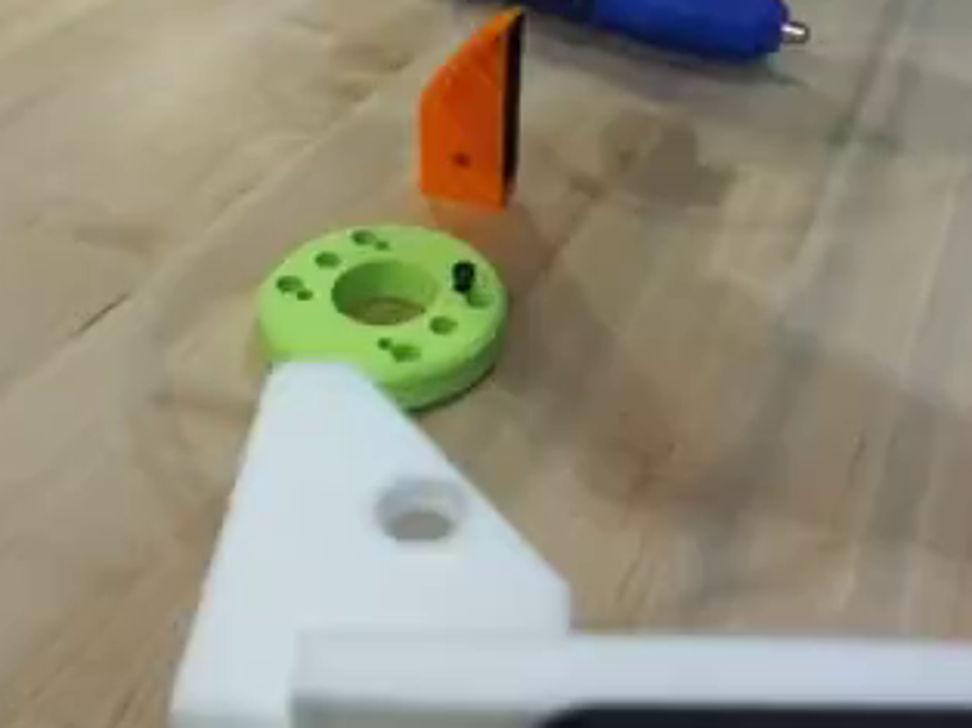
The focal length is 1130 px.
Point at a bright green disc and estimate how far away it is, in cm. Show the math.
Position in the image: (379, 298)
Endpoints: (278, 267), (496, 347)
Size in pixels = sqrt((496 - 278)^2 + (347 - 267)^2) = 232 px
Physical size ≈ 8.8 cm
Depth = focal length * physical size / size in pixels = 1130 * 8.8 / 232 = 42.9 cm
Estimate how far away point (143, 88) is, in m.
0.558
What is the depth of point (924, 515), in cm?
37.0
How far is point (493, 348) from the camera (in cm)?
40.8
